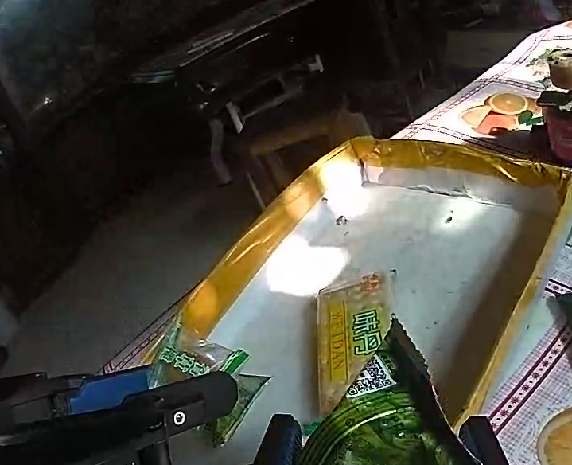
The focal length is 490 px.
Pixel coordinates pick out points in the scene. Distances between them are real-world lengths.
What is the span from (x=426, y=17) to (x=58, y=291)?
227.1cm

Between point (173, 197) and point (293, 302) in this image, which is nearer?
point (293, 302)

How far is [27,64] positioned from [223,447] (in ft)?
9.653

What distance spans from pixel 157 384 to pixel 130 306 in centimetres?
195.5

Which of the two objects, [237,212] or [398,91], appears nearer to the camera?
[398,91]

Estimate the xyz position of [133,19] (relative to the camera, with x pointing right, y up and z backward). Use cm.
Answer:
(-101.1, 136.2, -281.5)

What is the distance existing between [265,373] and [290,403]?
0.107 feet

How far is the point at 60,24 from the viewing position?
8.414 feet

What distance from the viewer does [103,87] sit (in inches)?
107.82

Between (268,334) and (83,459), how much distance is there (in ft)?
0.732

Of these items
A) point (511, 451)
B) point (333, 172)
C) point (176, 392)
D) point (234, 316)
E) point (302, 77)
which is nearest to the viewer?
point (176, 392)

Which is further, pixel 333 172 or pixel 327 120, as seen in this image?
pixel 327 120

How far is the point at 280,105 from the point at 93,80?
1634 mm

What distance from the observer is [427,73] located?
1608 millimetres

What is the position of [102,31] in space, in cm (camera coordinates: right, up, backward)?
(-117.9, 126.2, -272.7)

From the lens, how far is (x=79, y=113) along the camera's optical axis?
2681mm

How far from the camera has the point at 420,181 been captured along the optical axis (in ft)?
1.231

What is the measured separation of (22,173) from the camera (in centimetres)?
254.7

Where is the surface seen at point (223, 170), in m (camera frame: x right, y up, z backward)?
(-0.323, 0.319, -2.503)

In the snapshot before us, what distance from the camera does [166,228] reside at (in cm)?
246.7

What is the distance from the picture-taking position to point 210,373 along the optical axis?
198 millimetres

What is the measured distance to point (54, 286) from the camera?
103.44 inches

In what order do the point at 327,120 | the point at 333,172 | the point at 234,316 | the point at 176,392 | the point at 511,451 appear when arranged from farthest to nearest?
the point at 327,120 > the point at 333,172 > the point at 234,316 > the point at 511,451 > the point at 176,392
